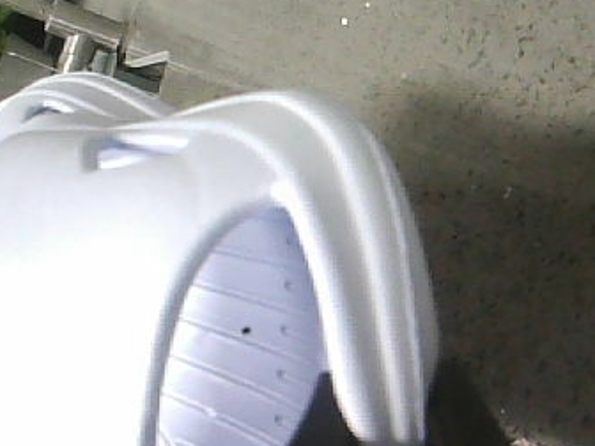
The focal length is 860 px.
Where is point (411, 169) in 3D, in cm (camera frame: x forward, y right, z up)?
(38.8, 5.2, 2.4)

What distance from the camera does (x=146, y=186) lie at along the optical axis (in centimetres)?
13.9

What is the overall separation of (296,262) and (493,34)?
239 mm

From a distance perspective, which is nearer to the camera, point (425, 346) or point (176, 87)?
point (425, 346)

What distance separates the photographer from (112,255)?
0.135 m

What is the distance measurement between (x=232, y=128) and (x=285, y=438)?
2.21 inches

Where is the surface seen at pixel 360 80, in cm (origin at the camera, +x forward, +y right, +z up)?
(46.7, 3.4, 7.7)

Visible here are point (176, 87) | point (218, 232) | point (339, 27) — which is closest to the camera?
point (218, 232)

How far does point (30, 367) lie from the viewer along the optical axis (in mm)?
139

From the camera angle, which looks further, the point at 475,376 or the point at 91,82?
the point at 475,376

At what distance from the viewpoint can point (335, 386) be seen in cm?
10.2

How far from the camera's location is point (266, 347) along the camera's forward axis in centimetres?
15.8

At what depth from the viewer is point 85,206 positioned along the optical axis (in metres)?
0.144

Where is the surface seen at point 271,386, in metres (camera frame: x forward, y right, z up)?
(0.157, -0.004, -0.029)

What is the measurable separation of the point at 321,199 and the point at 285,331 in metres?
0.047

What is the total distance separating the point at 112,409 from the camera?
126 mm

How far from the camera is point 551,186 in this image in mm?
297

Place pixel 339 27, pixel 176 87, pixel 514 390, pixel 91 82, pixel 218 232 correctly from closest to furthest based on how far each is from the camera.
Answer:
pixel 218 232
pixel 91 82
pixel 514 390
pixel 339 27
pixel 176 87

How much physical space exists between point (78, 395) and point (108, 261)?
2.0 centimetres

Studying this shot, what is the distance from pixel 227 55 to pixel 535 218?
45.4 cm

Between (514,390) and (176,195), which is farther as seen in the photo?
(514,390)

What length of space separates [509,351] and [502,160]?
78 millimetres

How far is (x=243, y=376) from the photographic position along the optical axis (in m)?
0.162
